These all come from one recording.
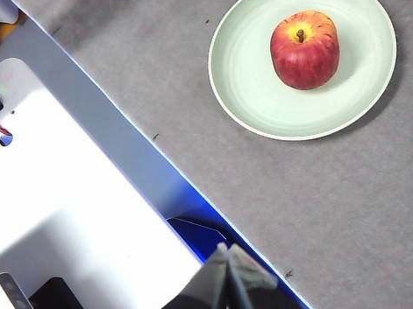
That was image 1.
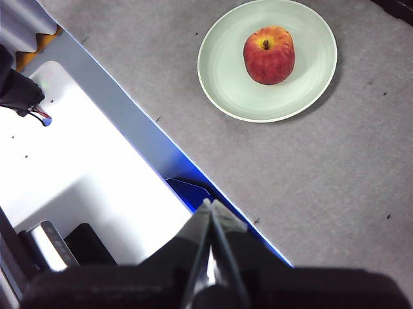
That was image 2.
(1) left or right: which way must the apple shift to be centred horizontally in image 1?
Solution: left
